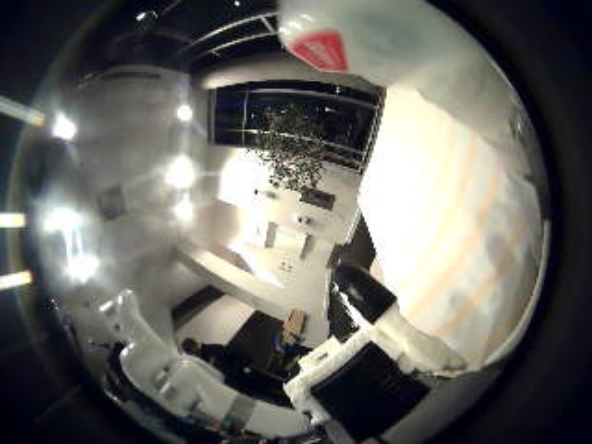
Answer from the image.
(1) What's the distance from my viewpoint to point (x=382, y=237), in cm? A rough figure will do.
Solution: about 39cm
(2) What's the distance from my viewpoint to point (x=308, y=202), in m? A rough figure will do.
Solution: about 3.02m
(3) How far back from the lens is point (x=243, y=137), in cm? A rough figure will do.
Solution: about 344cm
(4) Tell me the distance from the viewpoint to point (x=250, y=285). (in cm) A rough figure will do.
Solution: about 287cm
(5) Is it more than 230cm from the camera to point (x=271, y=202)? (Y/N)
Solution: Y
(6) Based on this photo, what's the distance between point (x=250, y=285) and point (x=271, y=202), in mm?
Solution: about 1997mm
